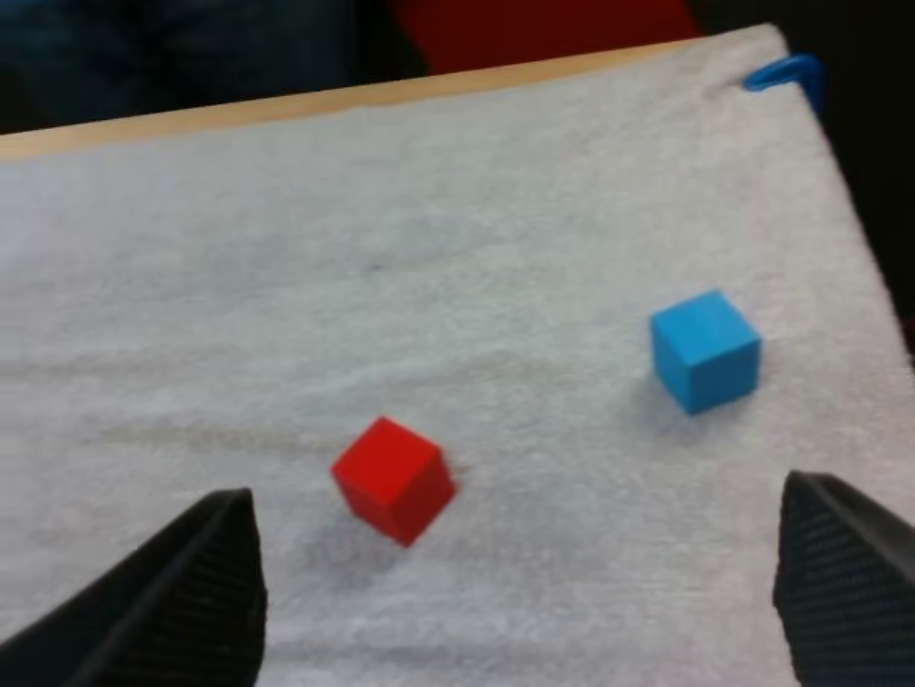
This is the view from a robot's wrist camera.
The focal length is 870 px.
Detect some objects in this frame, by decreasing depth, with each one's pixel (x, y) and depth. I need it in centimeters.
blue plastic clip: [804, 69]; 58.3 cm
blue cube: [706, 355]; 39.5 cm
red cube: [393, 478]; 38.9 cm

